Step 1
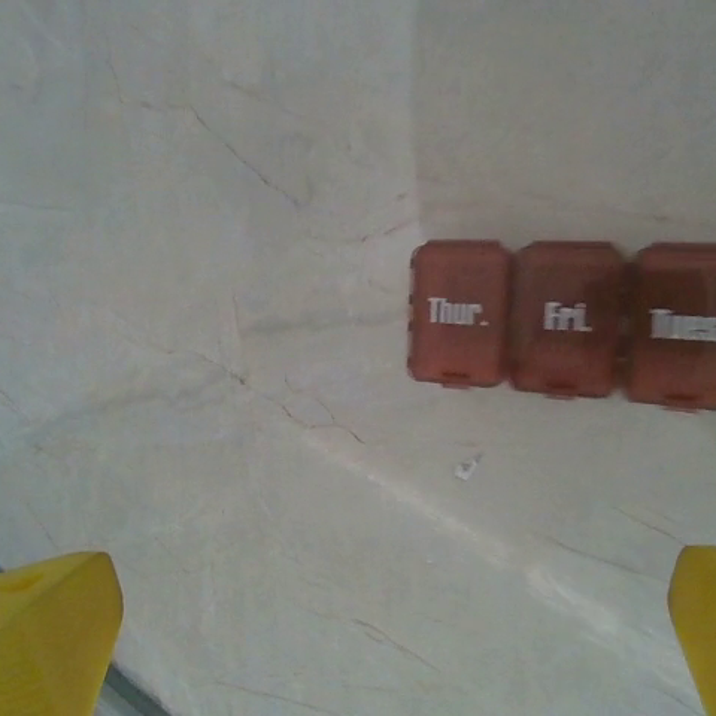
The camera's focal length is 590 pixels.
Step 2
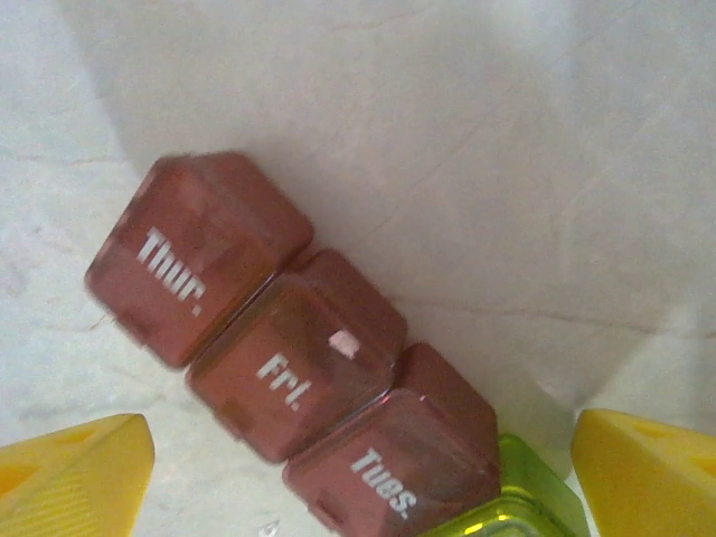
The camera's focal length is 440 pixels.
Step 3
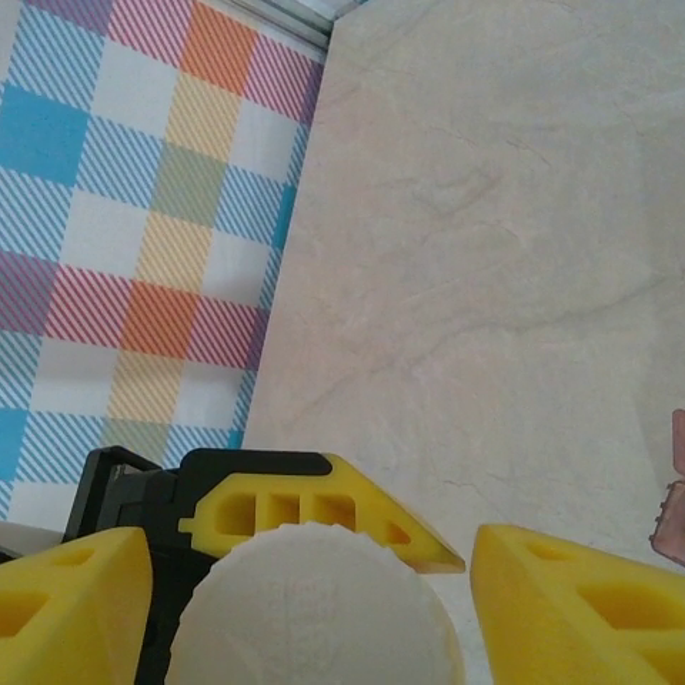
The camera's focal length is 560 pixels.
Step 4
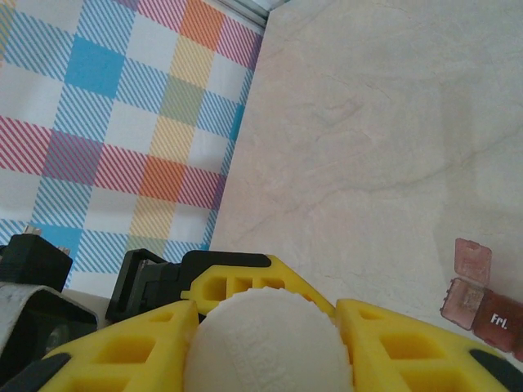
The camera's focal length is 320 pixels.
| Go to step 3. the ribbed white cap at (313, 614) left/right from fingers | 1 mm to the right |
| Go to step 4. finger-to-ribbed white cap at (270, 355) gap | 17 mm |
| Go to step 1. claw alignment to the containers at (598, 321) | 52 mm to the right, 16 mm up |
